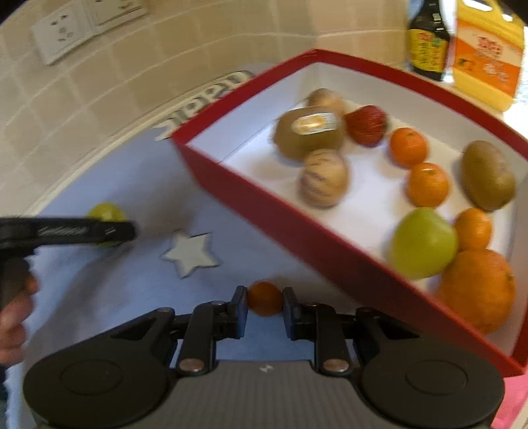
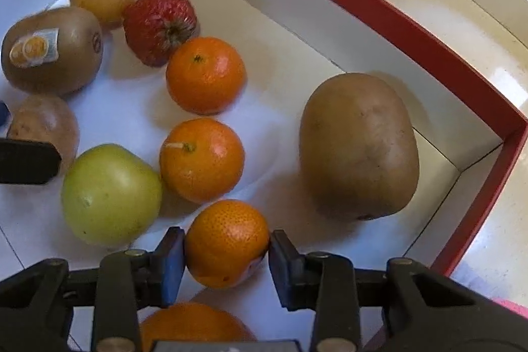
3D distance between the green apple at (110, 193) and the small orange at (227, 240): 2.1 in.
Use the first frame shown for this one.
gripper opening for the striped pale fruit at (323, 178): 1.5 in.
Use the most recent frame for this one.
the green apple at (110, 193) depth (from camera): 5.8 in.
